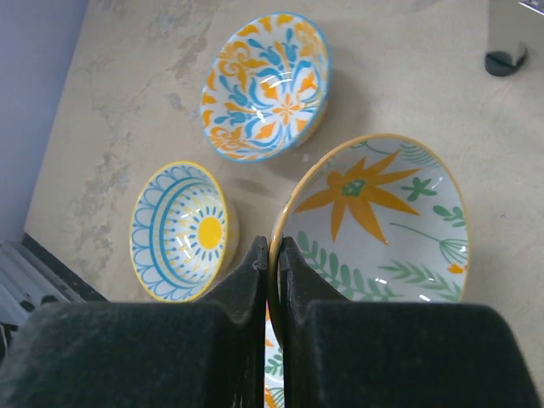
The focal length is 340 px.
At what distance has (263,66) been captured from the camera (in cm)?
30.1

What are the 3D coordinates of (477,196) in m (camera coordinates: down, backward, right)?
(-0.008, -0.221, 0.133)

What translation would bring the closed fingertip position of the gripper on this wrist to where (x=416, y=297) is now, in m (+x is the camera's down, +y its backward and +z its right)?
(0.030, -0.022, 0.073)

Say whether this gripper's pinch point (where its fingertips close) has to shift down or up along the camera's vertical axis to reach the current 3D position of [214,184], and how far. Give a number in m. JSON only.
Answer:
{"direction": "up", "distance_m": 0.035}

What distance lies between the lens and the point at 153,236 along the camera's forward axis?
0.328 m

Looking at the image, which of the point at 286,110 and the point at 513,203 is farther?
the point at 286,110

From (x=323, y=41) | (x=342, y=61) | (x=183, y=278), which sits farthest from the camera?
(x=183, y=278)

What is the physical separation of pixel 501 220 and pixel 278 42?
0.709ft

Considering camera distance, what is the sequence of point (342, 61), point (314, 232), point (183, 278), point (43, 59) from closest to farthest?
point (314, 232) → point (342, 61) → point (183, 278) → point (43, 59)

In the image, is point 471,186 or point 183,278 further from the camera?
point 183,278

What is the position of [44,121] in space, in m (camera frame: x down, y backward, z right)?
(-0.148, -0.557, -0.394)

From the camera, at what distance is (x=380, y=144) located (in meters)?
0.144

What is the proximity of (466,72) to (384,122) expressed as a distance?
6.4 cm

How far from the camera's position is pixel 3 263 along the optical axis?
0.553 m

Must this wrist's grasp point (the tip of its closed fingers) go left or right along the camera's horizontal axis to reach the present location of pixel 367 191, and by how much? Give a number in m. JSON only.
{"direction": "right", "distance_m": 0.045}

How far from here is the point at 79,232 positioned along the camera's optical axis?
1.532 ft

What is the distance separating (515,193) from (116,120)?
459 mm

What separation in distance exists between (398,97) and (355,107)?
3.4cm

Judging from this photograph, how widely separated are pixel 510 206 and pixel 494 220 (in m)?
0.013

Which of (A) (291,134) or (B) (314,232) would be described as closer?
(B) (314,232)

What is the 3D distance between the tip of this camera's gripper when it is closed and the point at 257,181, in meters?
0.172

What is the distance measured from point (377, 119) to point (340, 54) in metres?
0.072

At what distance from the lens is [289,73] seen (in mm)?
297

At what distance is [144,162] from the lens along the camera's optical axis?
40.9cm

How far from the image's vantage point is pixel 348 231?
167 millimetres

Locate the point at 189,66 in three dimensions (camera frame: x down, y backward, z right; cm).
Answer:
(-16.5, -38.7, -10.2)

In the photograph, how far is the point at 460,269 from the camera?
0.167m
